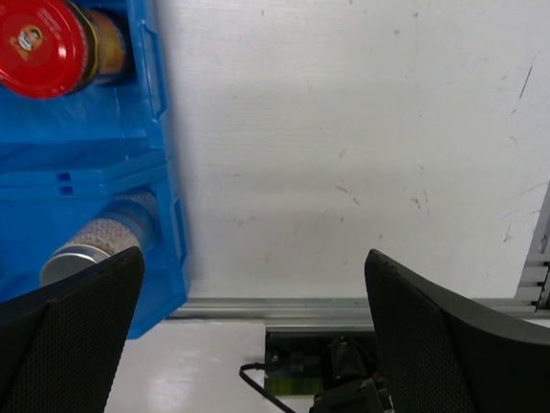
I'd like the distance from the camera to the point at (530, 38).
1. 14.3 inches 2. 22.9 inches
1
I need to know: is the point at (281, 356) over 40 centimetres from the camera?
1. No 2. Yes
2
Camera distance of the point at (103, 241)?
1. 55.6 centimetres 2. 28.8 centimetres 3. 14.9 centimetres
2
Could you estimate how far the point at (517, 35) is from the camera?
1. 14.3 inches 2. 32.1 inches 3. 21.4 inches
1
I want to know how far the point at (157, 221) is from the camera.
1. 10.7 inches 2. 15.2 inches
2
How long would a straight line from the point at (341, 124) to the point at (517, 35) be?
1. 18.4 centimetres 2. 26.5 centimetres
1
